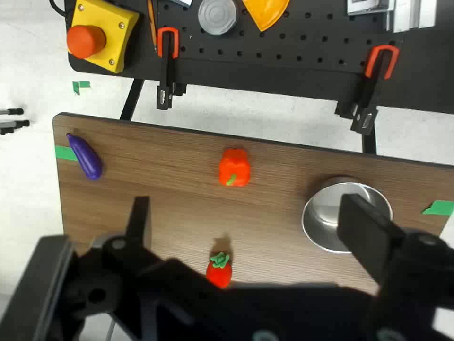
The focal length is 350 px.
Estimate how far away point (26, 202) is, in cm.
167.9
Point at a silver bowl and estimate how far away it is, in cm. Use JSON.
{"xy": [311, 222], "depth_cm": 55.9}
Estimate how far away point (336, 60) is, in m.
0.443
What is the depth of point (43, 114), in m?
1.423
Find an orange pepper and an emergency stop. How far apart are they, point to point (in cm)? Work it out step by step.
Orange pepper: pixel (234, 166), depth ≈ 49.0 cm
Emergency stop: pixel (103, 35), depth ≈ 44.8 cm
Difference in the image plane ≈ 24.3 cm
Depth difference = 49.0 − 44.8 = 4.2 cm
Straight-line distance = √(difference in the image plane² + depth difference²) = √(24.3² + 4.2²) = 24.7 cm
